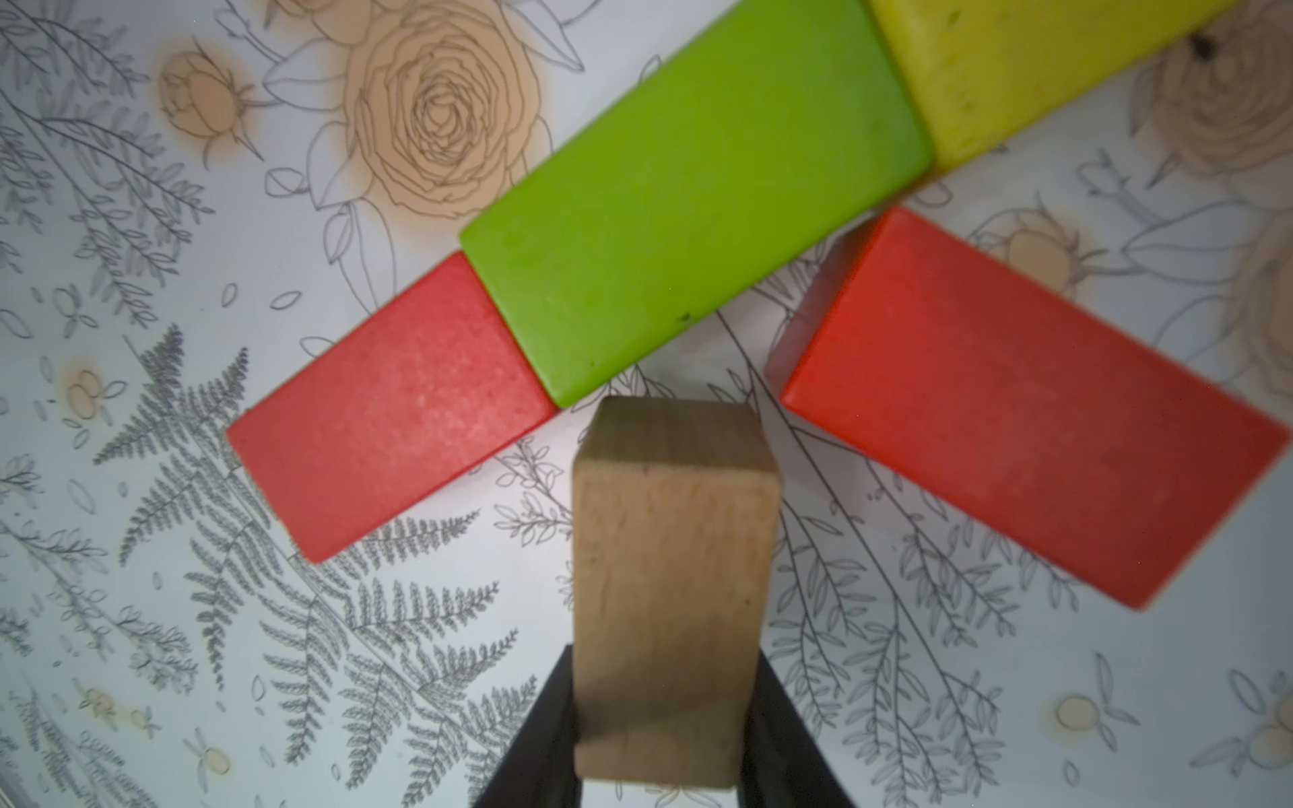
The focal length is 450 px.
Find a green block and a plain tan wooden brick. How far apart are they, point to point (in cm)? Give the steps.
Green block: at (770, 132), depth: about 6.1 cm
Plain tan wooden brick: at (675, 466), depth: about 6.4 cm
Gap across the image: about 4.4 cm
Depth gap = 6.4 - 6.1 = 0.3 cm
Straight-line distance = sqrt(gap across the image^2 + depth gap^2) = sqrt(4.4^2 + 0.3^2) = 4.4 cm
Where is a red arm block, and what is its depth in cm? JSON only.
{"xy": [958, 374], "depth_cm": 6.3}
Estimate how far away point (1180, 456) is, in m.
0.061
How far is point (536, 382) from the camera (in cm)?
7.2
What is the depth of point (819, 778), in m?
0.061
